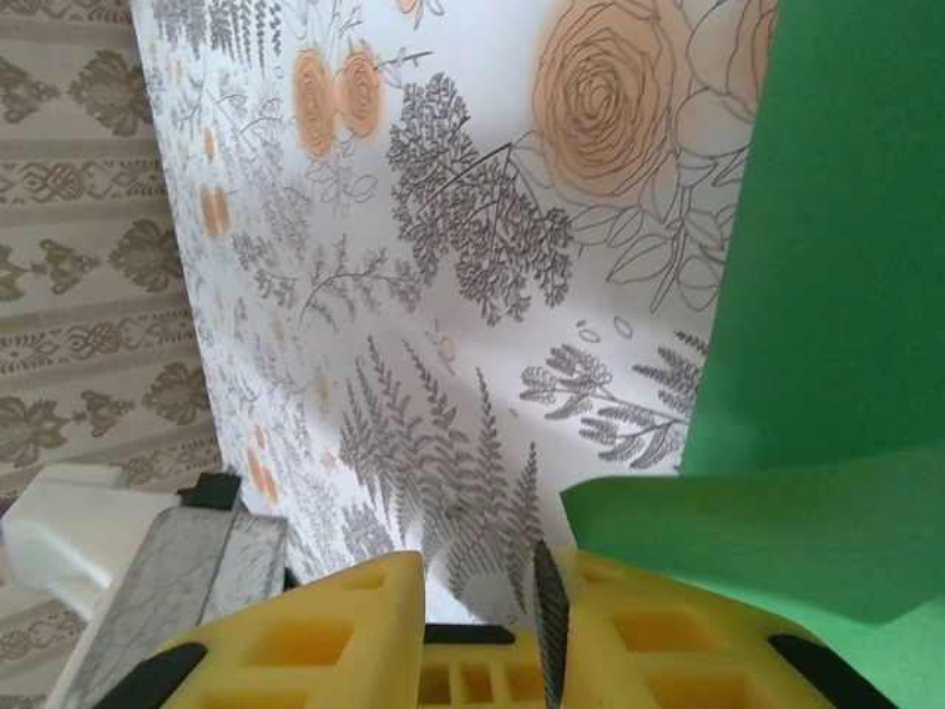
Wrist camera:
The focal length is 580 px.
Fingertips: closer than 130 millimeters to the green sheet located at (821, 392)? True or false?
true
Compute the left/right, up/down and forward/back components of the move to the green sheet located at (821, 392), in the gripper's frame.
right 54 millimeters, up 28 millimeters and forward 10 millimeters
